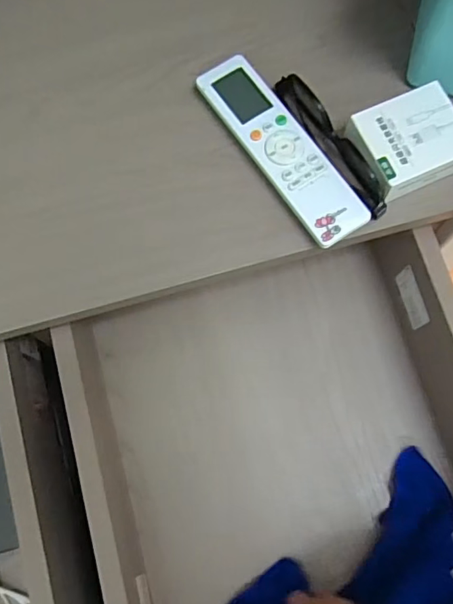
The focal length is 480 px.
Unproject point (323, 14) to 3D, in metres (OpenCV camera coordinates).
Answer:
(0.091, -0.268, 0.488)

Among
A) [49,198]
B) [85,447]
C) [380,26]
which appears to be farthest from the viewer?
[380,26]

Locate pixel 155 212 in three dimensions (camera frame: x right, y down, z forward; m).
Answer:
(-0.063, -0.077, 0.436)

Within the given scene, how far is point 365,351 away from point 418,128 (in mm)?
226

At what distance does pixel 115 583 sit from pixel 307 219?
0.331 meters

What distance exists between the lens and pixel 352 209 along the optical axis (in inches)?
15.76

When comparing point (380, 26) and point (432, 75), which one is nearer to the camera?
point (432, 75)

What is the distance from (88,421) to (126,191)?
8.05 inches

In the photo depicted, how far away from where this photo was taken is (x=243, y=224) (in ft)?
1.396

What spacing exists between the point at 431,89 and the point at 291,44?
0.141 m

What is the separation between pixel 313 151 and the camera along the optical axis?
416 millimetres

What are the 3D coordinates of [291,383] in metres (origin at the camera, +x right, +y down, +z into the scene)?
(0.069, 0.088, 0.510)

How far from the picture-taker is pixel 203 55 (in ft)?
1.559

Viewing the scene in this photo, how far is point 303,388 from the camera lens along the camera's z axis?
510mm

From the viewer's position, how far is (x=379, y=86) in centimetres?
45.8

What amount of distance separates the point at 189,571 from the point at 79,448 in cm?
17.8

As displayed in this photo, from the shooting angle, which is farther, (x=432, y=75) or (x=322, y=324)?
(x=322, y=324)

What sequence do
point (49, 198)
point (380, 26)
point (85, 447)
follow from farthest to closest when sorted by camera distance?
point (380, 26) → point (49, 198) → point (85, 447)

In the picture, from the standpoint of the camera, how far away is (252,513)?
472 millimetres

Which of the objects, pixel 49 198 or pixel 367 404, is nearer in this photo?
pixel 49 198

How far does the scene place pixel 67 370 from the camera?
41.9cm

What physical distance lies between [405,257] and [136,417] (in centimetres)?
33.0

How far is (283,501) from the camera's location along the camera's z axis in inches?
18.53
